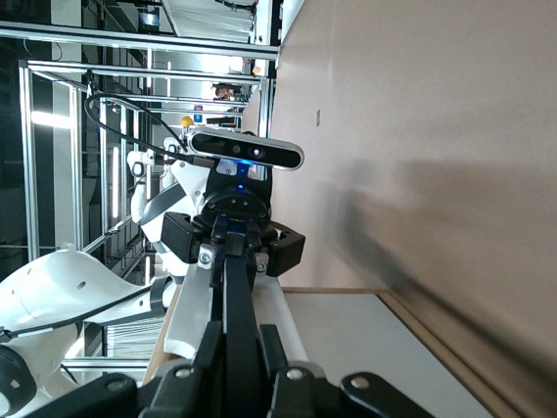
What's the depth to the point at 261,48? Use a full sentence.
The picture puts the point at 261,48 at a depth of 1.22 m.
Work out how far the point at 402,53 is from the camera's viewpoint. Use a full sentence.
Measured from the camera, the point at 402,53 is 0.37 m away.
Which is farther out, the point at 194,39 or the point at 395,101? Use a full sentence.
Of the pair the point at 194,39 and the point at 395,101, the one farther out is the point at 194,39.
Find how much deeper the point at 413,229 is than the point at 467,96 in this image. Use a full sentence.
The depth gap between the point at 467,96 and the farther point at 413,229 is 0.07 m.
